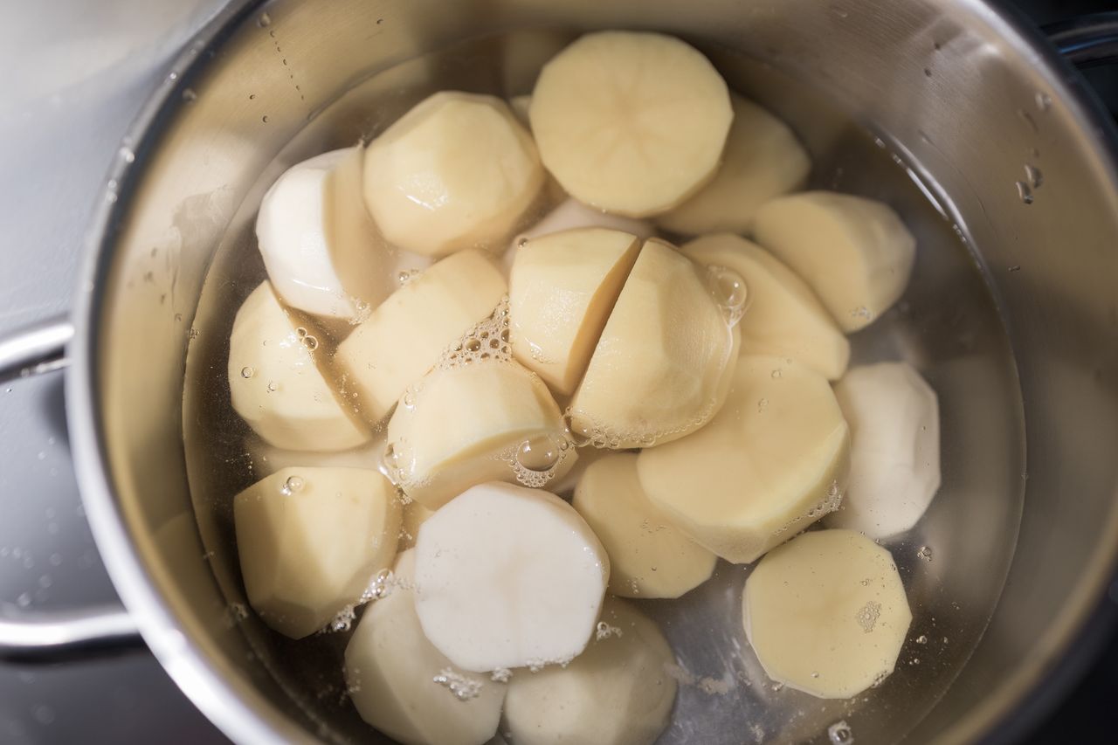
Measured across, the peeled potato seen at (658, 358) comes to 3.4 centimetres.
Relative to the camera, the peeled potato seen at (658, 358) sits at a depth of 29.3 centimetres.
Seen from the camera, the potato chunk seen at (754, 463) lies at a depth of 30.3 centimetres.
The direct distance between the peeled potato seen at (658, 358) and the potato chunk seen at (754, 463) works out to 3.8 centimetres.
